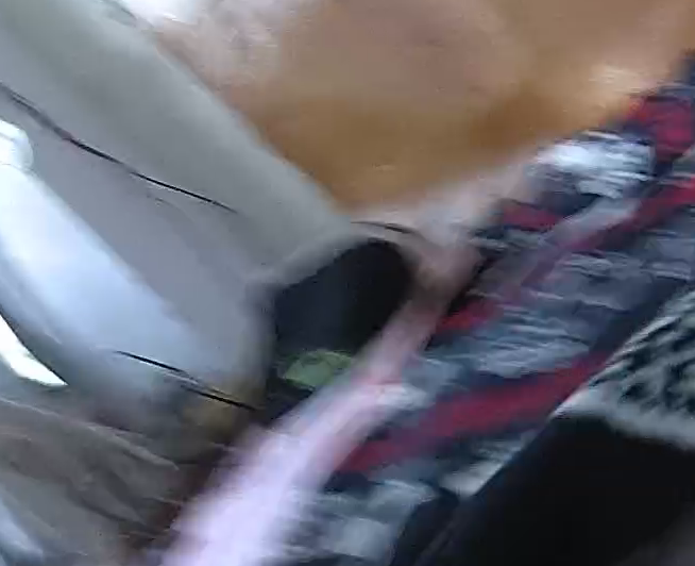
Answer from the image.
1. Is pixel (436, 155) at less than 60 cm from the camera? Write 1 for yes and 0 for no.
0
2. Depth-wise, which is further back, pixel (335, 99) or pixel (212, 257)?
pixel (212, 257)
3. How far does the camera sit from pixel (614, 34)?
approx. 59.2 cm
